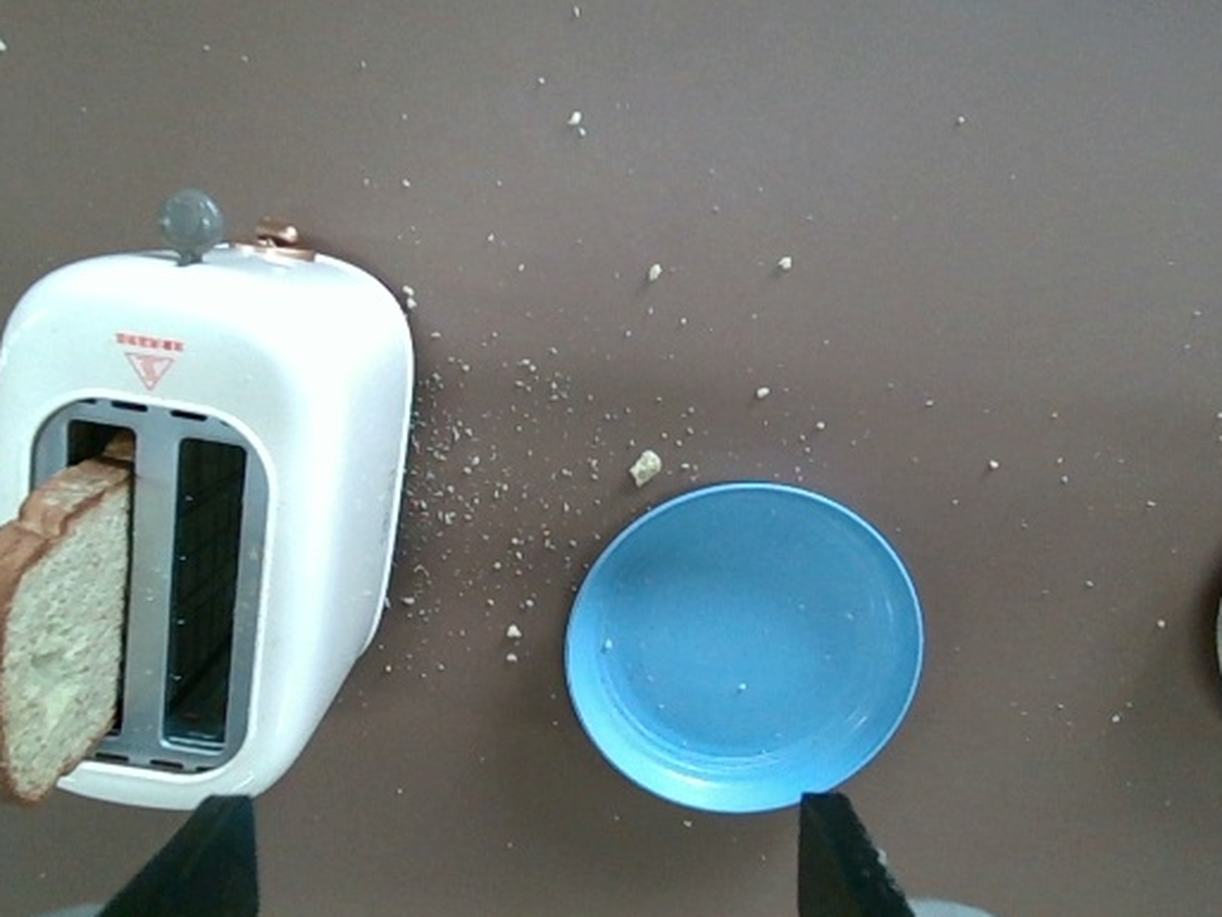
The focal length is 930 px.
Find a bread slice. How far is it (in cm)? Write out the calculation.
Location: (39, 620)
Endpoints: (20, 802), (45, 481)
Apparent size = sqrt((45 - 20)^2 + (802 - 481)^2) = 322 px
Physical size ≈ 10.8 cm
Depth = focal length * physical size / apparent size = 930 * 10.8 / 322 = 31.2 cm
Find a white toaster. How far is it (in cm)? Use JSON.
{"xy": [251, 360], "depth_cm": 32.9}
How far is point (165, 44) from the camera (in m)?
0.45
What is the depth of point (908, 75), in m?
0.46
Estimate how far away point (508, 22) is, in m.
0.45
